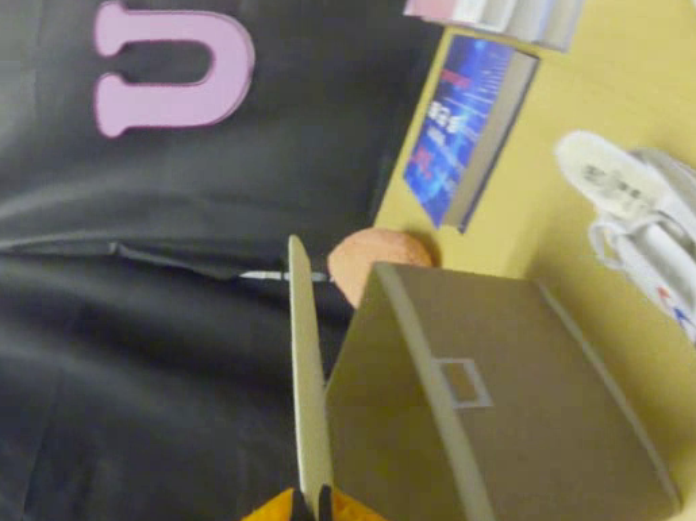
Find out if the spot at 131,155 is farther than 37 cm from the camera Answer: yes
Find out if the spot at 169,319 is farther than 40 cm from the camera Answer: yes
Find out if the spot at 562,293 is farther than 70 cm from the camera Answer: no
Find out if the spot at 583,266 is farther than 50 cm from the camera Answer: no
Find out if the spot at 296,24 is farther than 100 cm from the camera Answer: no
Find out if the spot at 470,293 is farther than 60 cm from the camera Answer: no
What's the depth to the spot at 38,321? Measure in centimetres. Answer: About 75.9 cm.
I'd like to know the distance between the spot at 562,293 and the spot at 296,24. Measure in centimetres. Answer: Close to 69.9 cm.
